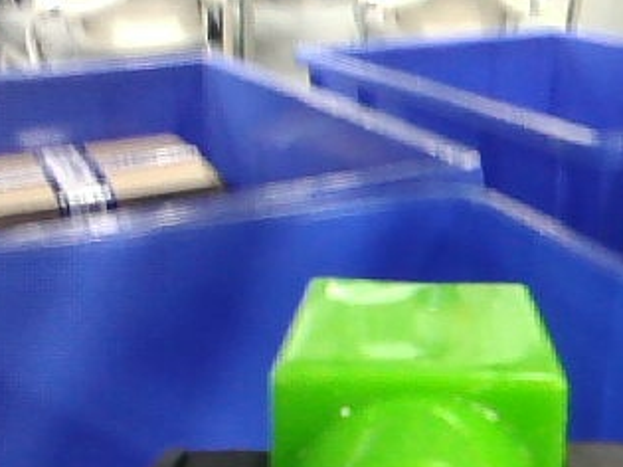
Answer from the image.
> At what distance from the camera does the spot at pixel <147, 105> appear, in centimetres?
85.8 centimeters.
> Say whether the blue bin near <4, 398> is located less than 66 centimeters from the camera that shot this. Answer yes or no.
Yes.
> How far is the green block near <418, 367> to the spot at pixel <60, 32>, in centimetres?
206.9 centimeters.
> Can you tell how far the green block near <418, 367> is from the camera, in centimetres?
9.8 centimeters.
